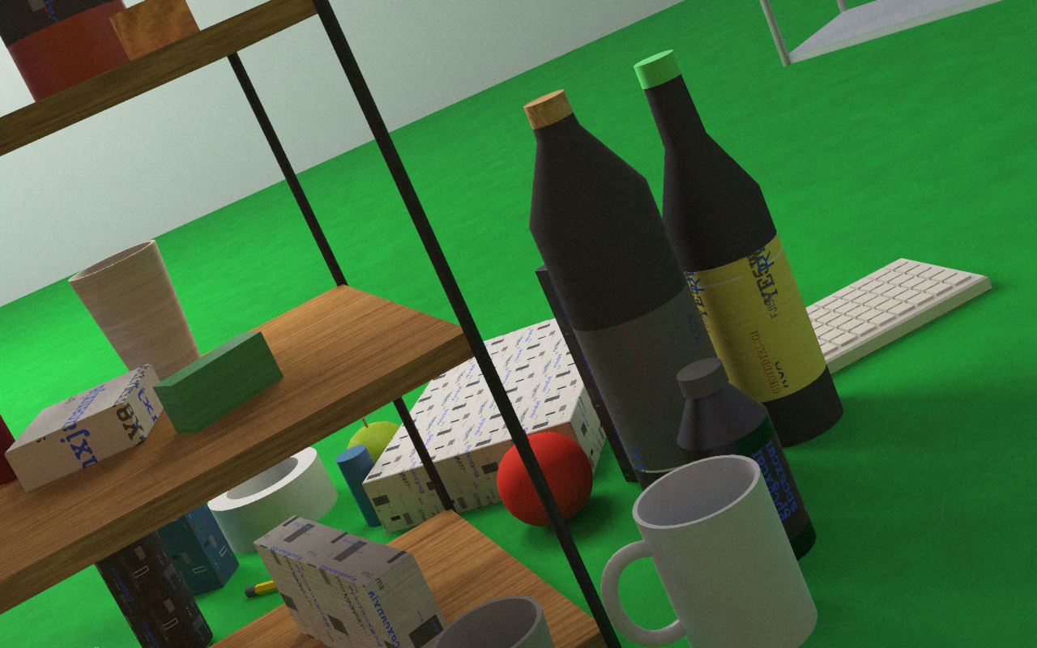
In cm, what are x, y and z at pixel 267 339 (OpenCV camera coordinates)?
(-18.3, 1.2, 95.2)

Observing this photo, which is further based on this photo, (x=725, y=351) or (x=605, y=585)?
(x=725, y=351)

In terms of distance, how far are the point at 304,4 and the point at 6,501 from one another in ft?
1.23

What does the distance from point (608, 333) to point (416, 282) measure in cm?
115.8

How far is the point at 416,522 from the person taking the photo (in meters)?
1.12

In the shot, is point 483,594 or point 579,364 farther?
point 579,364

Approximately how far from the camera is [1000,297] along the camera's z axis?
3.491 feet

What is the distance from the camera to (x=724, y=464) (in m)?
0.77

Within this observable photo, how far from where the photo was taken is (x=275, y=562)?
0.94 metres

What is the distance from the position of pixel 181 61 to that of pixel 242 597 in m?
0.60

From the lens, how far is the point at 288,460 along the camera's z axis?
1292mm

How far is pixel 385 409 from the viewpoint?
58.10 inches

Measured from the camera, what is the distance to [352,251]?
2.52m

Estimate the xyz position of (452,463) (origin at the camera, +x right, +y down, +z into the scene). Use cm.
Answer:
(-5.5, 11.7, 109.3)

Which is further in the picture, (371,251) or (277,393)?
(371,251)

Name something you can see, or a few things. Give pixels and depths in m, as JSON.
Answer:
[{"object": "box", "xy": [87, 428], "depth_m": 0.813}, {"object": "mug", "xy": [715, 560], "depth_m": 0.712}]

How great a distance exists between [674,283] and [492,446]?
0.26 m

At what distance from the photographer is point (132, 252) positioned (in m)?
0.95
